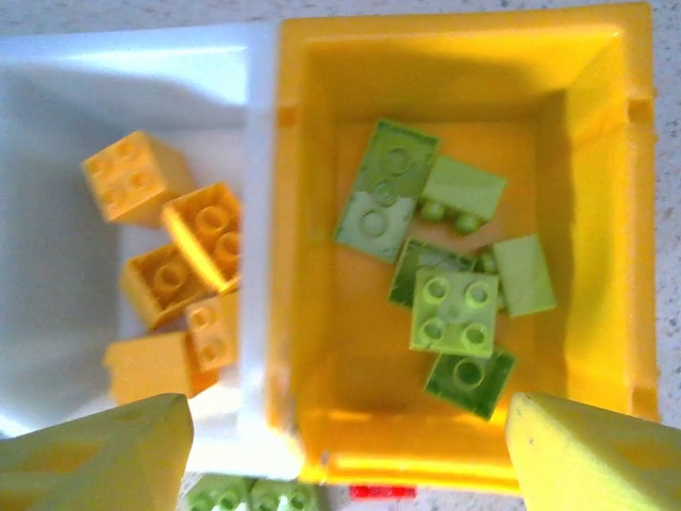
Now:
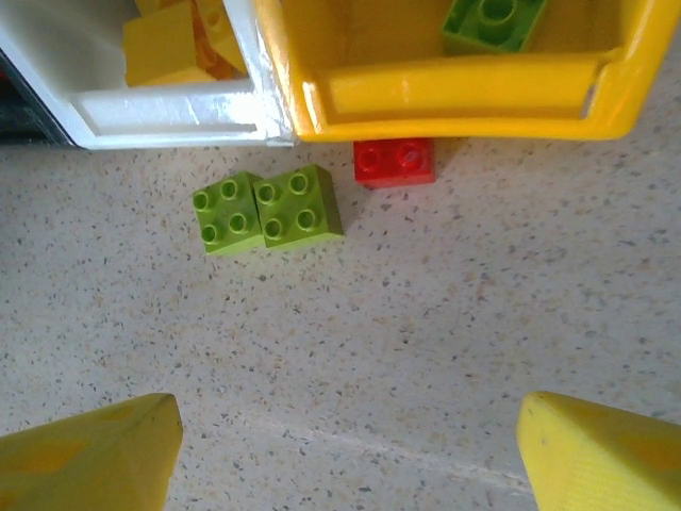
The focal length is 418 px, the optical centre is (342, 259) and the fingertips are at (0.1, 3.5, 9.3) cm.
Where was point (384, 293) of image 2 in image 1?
out of view
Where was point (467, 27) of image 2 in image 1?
[447, 389]
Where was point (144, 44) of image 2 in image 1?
[128, 368]
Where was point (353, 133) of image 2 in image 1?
[351, 481]
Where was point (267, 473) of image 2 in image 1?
out of view
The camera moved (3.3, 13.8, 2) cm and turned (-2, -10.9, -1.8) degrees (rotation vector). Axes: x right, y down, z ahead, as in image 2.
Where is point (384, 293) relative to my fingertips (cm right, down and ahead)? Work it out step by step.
Match in image 1: out of view, so can't triangulate
Depth ≈ 18.9 cm
Right of the camera = (x - centre x) × depth / focal length = (384 - 342) × 18.9 / 418 = 1.9 cm
Down from the camera = (y - centre y) × depth / focal length = (293 - 259) × 18.9 / 418 = 1.5 cm
Offset = (right, down, depth) - fingertips = (1.9, 1.5, 18.9) - (0.1, 3.5, 9.3) = (1.8, -2.0, 9.6) cm
Between the fingers? no
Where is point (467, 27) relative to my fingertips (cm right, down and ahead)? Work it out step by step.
Match in image 1: (447, 389)
Lens distortion: small
Without the rotation = (447, 389) rotated by (2, 10.9, 1.8) degrees = (531, 386)
Shift in y = 386 - 27 = 359 px
Pixels from centre = 386 - 259 = 127 px
Depth = (focal length × move down - pixels from centre × move ahead) / shift = (418 × 13.8 - 127 × 2) / 359 = (5768.4 - 254) / 359 = 5514.4 / 359 = 15.4 cm
Right of the camera ≈ 4.7 cm
Down from the camera ≈ -8.7 cm
Offset = (right, down, depth) - fingertips = (4.7, -8.7, 15.4) - (0.1, 3.5, 9.3) = (4.6, -12.2, 6.1) cm
Between the fingers? no
